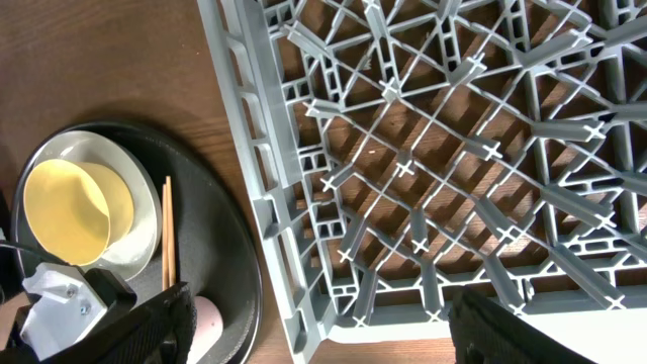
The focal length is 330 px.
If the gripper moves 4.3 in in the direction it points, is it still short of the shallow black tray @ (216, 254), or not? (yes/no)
yes
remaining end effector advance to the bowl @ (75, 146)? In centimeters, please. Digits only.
29.6
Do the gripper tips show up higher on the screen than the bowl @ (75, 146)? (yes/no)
no
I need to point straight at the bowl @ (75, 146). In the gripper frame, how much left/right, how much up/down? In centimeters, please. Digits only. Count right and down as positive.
(-29.4, 5.2)
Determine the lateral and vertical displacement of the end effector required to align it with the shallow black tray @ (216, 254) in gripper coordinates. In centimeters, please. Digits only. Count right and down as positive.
(-12.1, 16.2)
